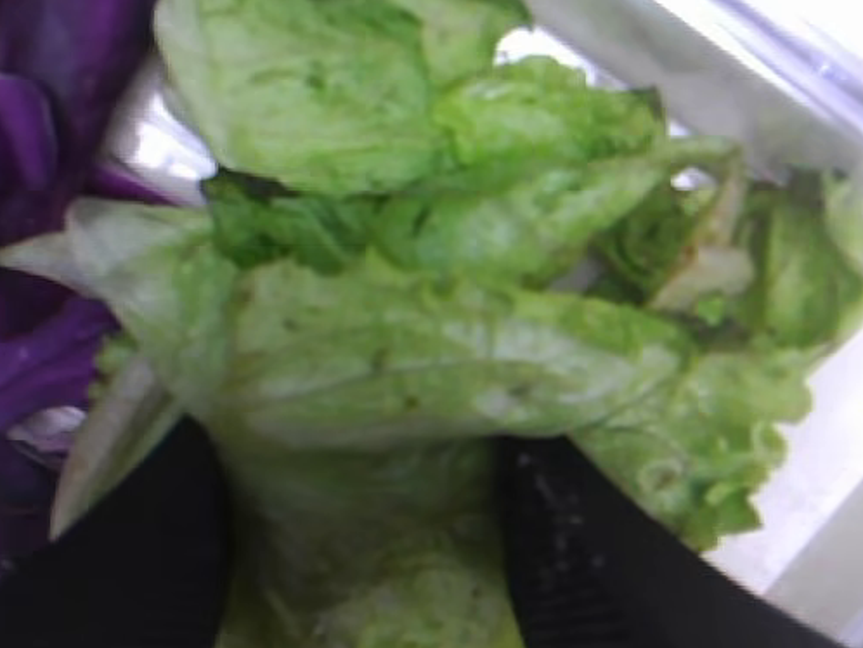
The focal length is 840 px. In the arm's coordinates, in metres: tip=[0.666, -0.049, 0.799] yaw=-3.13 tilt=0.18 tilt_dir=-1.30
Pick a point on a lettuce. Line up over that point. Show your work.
Lettuce: at (383, 345)
Going straight down, the gripper lands at: (369, 481)
Offset right in the picture ≈ 0.002 m
Offset up in the picture ≈ 0.028 m
Picture right, in the arm's axes = (cos(yaw), sin(yaw)) = (cos(-3.13), sin(-3.13)) = (-1.000, -0.012)
Picture up, in the arm's axes = (-sin(yaw), cos(yaw)) = (0.012, -1.000)
Move = offset right × picture right + offset up × picture up = 0.002 × (-1.000, -0.012) + 0.028 × (0.012, -1.000) = (-0.002, -0.028) m
Goal = tip + move = (0.666, -0.049) + (-0.002, -0.028) = (0.664, -0.077) m
Length of the move = √((-0.002)² + (-0.028)²) = 0.028 m
Lined up to begin with (within 0.02 m)? 0.028 ≥ 0.02, so no
